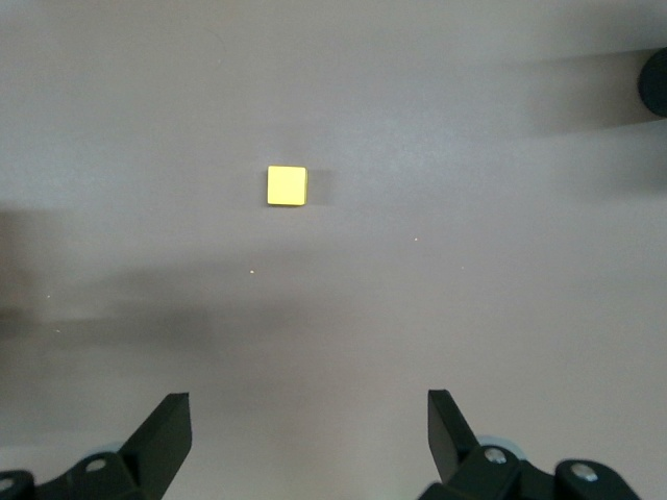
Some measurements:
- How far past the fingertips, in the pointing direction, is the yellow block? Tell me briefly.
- Roughly 37.8 centimetres.
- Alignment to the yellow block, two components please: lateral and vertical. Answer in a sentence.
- Correction is 4.8 centimetres to the left and 10.8 centimetres up.
